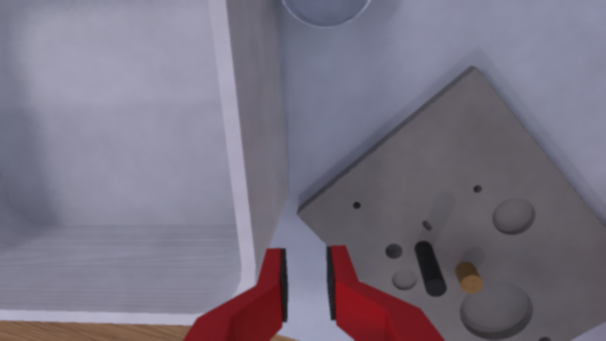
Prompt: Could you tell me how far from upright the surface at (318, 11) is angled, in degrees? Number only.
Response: 90

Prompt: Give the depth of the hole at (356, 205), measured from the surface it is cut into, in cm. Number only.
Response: 1

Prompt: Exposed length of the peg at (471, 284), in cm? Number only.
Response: 2

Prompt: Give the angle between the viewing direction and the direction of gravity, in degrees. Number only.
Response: 20

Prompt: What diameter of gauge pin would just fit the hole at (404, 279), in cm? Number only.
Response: 2

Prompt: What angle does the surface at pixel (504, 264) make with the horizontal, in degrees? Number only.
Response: 0

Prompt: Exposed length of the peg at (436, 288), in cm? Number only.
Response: 5

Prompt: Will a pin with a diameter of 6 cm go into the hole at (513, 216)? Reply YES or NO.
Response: NO.

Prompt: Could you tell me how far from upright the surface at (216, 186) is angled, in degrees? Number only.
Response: 90

